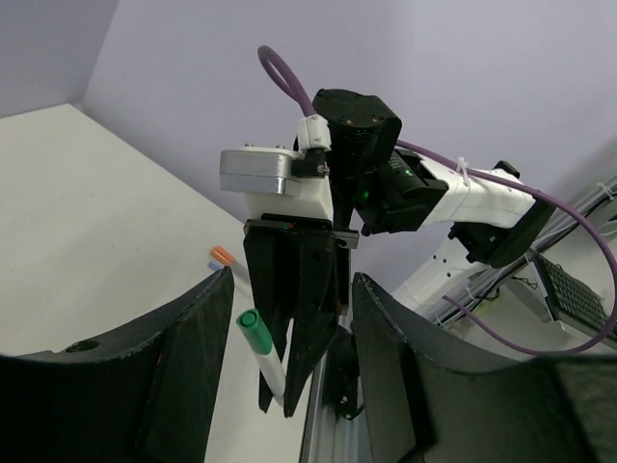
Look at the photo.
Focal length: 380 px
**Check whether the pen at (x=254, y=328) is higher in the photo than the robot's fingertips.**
nope

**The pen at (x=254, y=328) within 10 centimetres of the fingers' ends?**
yep

